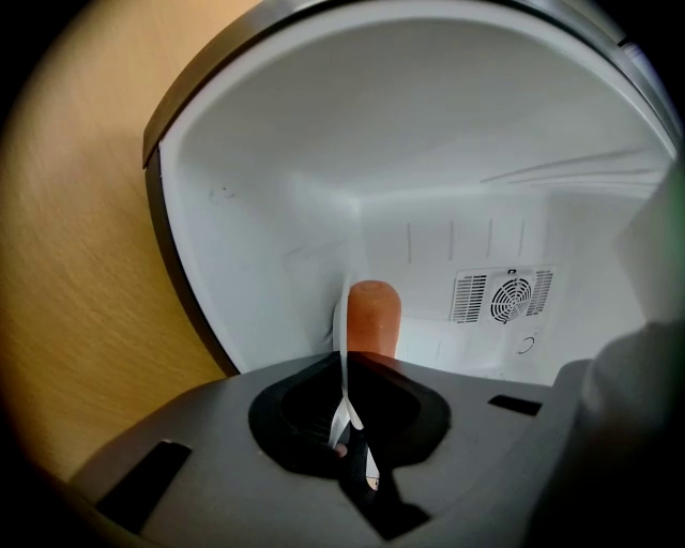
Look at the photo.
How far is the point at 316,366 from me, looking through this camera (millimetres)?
85
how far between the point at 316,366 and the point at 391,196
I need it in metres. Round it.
0.21
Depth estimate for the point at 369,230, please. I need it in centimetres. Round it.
23
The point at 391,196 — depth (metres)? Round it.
0.20
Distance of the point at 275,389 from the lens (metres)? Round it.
0.06
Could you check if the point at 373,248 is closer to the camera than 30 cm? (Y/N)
Y
